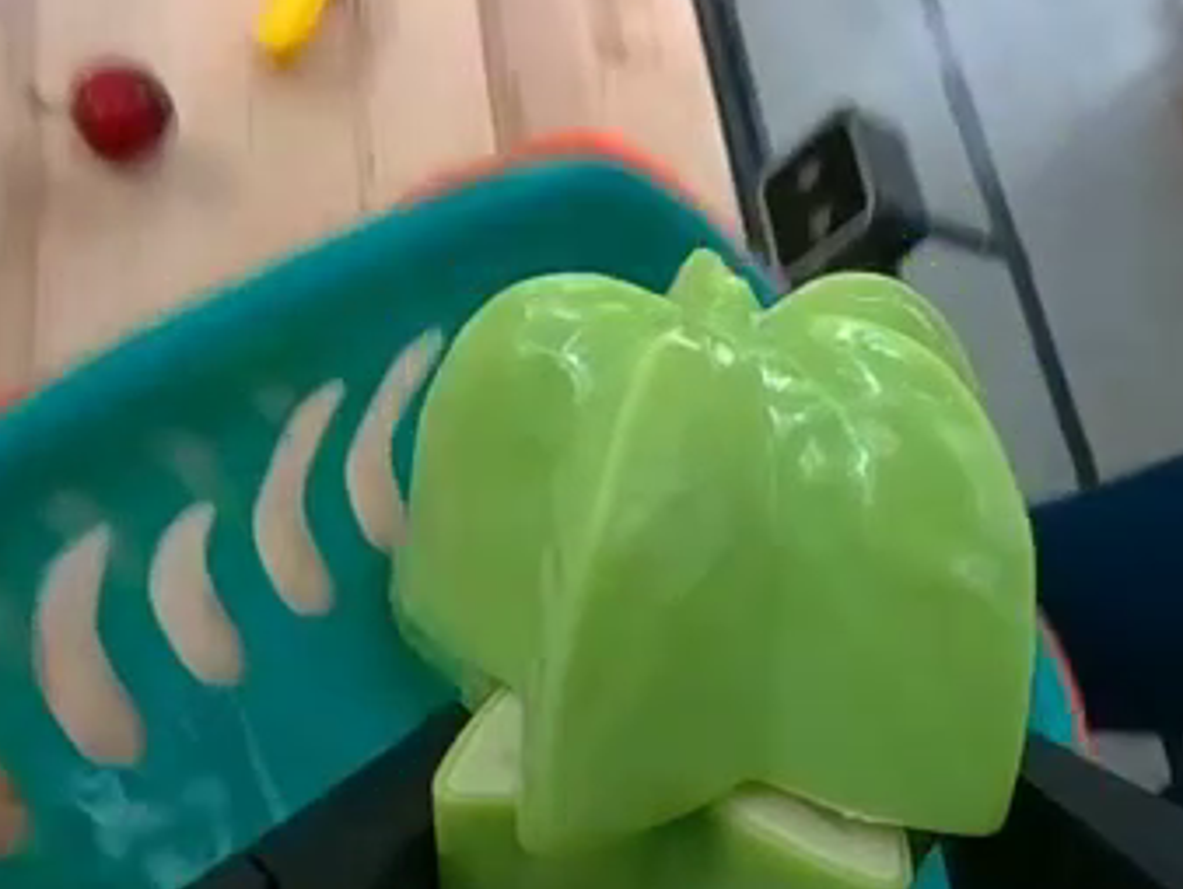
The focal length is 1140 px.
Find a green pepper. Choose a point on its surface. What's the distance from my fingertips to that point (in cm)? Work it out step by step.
Where the fingertips would meet: pixel (735, 768), depth ≈ 11.0 cm
Green pepper: pixel (708, 663), depth ≈ 7.8 cm
Forward = object depth - fingertip depth = 7.8 - 11.0 = -3.2 cm
Right of the fingertips ≈ -0.5 cm
Down from the fingertips ≈ -1.3 cm
Distance = √(forward² + right² + down²) = √((-3.2)² + (-0.5)² + (-1.3)²) = 3.5 cm
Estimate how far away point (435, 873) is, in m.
0.085
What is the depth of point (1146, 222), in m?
2.617
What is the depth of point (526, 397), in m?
0.084
